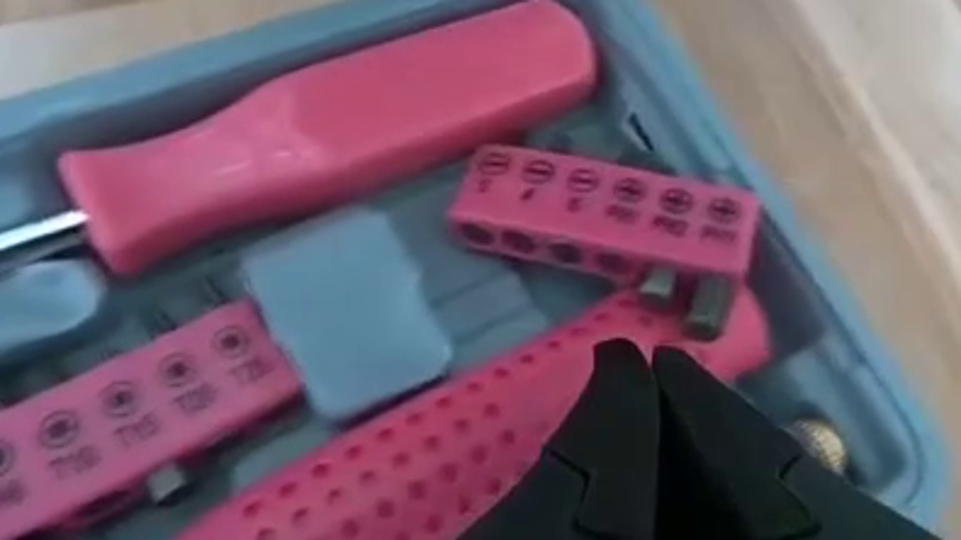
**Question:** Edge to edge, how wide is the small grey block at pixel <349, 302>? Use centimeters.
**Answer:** 2.4 centimeters

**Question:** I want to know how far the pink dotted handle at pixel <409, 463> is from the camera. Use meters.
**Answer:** 0.114 meters

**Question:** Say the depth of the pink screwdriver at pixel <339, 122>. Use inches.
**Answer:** 5.1 inches

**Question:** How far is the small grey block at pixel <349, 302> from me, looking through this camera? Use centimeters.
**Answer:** 12.4 centimeters

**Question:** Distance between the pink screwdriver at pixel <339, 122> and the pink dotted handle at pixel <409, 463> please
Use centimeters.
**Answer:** 5.6 centimeters

